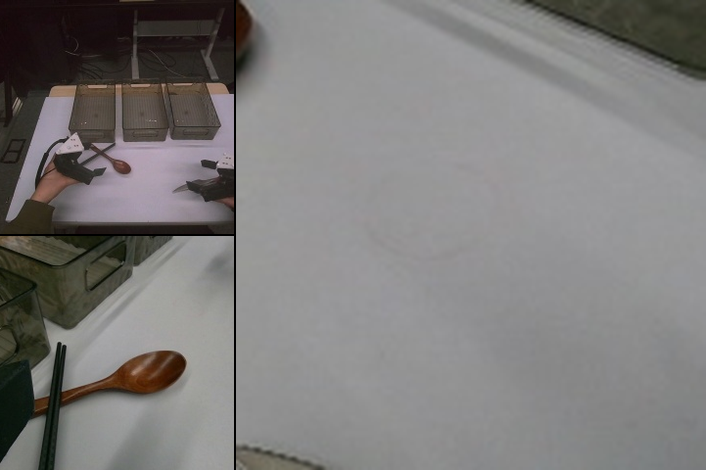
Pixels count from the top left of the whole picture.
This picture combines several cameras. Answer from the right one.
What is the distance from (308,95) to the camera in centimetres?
24.7

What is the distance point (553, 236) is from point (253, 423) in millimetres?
92

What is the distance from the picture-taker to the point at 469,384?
0.165 metres

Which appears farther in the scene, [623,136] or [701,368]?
[623,136]

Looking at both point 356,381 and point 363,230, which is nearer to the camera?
point 356,381

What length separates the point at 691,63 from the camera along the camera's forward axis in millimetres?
237

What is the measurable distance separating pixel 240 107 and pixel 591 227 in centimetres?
13.2

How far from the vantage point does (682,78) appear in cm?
23.7

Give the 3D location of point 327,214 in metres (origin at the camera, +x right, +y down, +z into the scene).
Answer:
(-0.043, -0.006, 0.206)

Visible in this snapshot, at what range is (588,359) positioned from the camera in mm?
168

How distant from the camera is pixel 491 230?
198 millimetres

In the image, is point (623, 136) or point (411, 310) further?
point (623, 136)

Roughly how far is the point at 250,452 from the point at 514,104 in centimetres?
13.8

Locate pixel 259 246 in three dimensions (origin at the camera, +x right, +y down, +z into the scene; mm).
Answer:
(-62, 3, 199)

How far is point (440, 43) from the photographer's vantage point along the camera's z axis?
261 mm

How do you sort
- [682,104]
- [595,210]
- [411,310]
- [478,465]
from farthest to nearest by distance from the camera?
[682,104], [595,210], [411,310], [478,465]

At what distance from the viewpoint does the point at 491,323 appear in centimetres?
17.7

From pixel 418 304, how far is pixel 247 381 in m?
0.047

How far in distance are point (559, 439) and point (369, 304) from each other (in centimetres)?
6.0

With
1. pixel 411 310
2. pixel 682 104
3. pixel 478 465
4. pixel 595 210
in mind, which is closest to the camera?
pixel 478 465

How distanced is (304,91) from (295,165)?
1.54 inches

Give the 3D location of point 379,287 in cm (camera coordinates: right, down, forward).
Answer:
(-2.5, 1.4, 18.6)

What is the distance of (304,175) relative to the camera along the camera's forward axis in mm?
218
